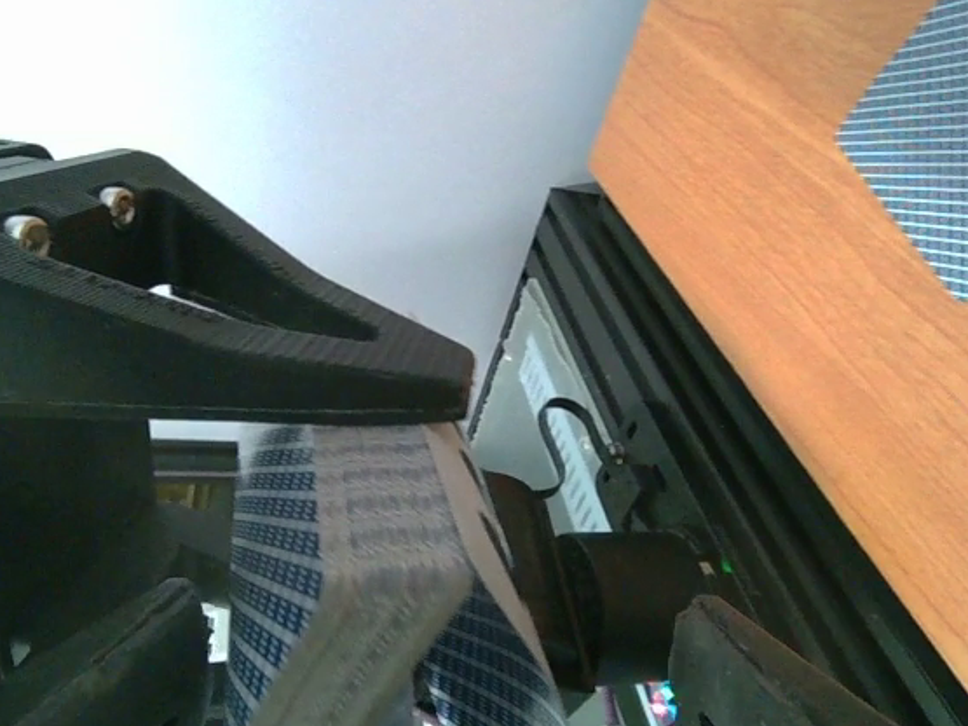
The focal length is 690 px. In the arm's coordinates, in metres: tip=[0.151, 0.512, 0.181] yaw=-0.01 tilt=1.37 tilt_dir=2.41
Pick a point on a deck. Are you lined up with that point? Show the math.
Deck: at (351, 630)
Going straight down, the gripper lands at: (446, 627)
Error right in the image ≈ 0.024 m (measured in the arm's xy plane; from this camera angle, the point appears left of the landing spot)
Error up in the image ≈ 0.002 m
Image right, in the arm's axes = (cos(yaw), sin(yaw)) = (cos(-0.01), sin(-0.01)) = (1.000, -0.010)
Image up, in the arm's axes = (-sin(yaw), cos(yaw)) = (0.010, 1.000)
Move = error right * image right + error up * image up = 0.024 * (1.000, -0.010) + 0.002 * (0.010, 1.000) = (0.024, 0.002) m
New position = tip + move = (0.151, 0.512) + (0.024, 0.002) = (0.175, 0.514) m
Length of the move = sqrt(0.024^2 + 0.002^2) = 0.024 m
Lined up (within 0.02 m)? 0.024 >= 0.02, so no
